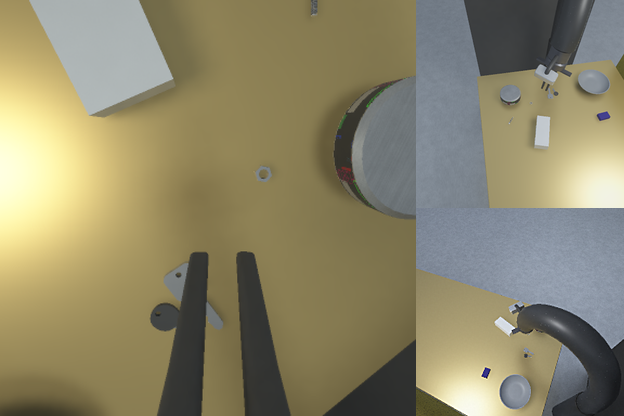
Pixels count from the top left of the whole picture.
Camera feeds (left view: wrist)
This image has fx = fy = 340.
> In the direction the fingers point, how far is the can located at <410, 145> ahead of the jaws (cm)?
8.2 centimetres
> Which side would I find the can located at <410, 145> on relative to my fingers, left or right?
right
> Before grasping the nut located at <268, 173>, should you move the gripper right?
yes
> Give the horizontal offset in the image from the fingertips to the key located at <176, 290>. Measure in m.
0.032 metres to the left
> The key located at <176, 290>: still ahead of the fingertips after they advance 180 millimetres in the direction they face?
no
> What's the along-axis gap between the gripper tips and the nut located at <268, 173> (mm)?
100 millimetres
